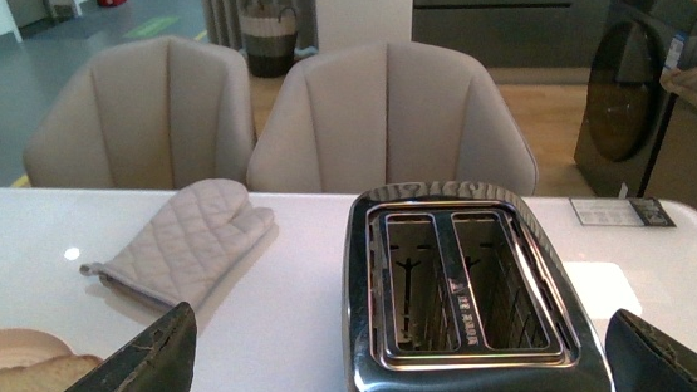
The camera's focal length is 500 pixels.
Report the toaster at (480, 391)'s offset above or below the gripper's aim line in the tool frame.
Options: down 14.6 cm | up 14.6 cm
down 14.6 cm
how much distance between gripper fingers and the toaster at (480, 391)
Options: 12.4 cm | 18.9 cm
18.9 cm
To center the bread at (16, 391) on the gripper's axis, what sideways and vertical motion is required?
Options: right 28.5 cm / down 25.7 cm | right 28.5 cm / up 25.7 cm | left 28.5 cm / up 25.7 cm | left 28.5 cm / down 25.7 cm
left 28.5 cm / down 25.7 cm
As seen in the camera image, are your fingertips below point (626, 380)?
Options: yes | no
no
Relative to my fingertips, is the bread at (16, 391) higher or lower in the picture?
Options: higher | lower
lower
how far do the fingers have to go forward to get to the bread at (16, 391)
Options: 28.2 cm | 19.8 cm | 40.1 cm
19.8 cm
